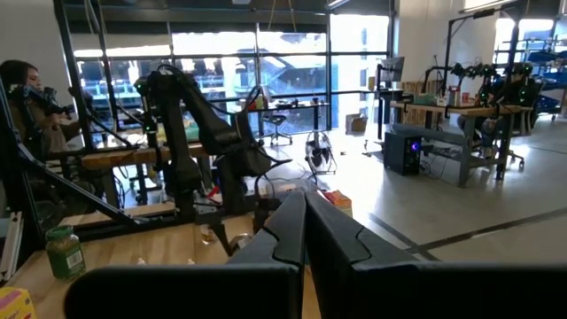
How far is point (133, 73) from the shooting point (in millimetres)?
3698

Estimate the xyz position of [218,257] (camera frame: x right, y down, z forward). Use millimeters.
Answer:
(-143, 221, 645)

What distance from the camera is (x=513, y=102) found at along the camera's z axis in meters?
3.16

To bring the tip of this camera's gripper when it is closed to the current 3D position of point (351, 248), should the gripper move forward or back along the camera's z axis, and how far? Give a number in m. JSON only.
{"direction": "back", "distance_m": 0.043}

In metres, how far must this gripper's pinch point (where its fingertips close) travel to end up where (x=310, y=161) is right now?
3.62

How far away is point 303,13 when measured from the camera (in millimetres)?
4200

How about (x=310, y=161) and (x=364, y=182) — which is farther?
(x=310, y=161)

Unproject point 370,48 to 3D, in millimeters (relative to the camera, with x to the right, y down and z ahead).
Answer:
(1424, -1780, 4634)

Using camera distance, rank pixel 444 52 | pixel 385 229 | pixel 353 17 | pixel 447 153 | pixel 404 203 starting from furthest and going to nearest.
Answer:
pixel 353 17
pixel 444 52
pixel 447 153
pixel 404 203
pixel 385 229

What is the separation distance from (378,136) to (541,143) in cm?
261.1

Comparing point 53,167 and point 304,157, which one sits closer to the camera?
point 53,167

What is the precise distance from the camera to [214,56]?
157.10 inches

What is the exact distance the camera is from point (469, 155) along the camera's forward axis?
121.69 inches

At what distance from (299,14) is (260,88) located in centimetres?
123.3

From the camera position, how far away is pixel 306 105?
14.850ft

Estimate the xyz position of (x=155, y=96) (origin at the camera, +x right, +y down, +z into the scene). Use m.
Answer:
(-0.325, -0.160, 0.736)

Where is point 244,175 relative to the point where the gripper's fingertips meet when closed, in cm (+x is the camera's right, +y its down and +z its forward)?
(-9.0, 1.7, 49.1)

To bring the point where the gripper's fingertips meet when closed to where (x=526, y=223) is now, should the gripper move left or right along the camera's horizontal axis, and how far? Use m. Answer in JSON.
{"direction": "right", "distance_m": 1.976}

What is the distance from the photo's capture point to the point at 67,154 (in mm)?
1624

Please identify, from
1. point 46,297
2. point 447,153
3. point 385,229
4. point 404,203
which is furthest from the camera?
point 447,153

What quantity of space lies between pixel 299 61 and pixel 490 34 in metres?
2.46

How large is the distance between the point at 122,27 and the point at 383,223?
377.2cm

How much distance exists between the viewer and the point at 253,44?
4083 millimetres

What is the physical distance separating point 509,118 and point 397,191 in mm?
1622

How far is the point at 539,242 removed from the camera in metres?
2.05

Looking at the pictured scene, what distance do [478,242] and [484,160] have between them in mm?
1537

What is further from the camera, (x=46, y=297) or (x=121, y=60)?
(x=121, y=60)
